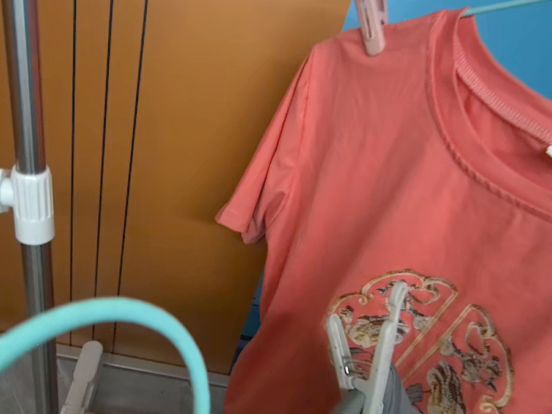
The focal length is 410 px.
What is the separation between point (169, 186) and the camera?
1.680ft

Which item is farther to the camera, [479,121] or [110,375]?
[110,375]

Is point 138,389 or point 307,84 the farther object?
point 138,389

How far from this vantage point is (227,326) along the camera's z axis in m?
0.635

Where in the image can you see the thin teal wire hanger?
(103, 308)

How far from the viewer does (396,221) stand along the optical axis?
343mm

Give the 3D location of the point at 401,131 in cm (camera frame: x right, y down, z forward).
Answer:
(8.9, -5.2, 34.0)

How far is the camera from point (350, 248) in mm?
376

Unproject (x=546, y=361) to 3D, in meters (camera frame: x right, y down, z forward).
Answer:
(0.167, 0.094, 0.293)

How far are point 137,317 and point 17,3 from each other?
0.213 metres

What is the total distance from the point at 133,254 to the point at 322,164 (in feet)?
1.008

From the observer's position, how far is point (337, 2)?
444 mm

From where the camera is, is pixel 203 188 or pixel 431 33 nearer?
pixel 431 33

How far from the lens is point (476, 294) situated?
32.4 centimetres

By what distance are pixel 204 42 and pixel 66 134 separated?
192 millimetres

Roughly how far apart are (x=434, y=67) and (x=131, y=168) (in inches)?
13.42

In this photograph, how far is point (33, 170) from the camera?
0.806 ft

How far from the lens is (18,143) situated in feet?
0.779
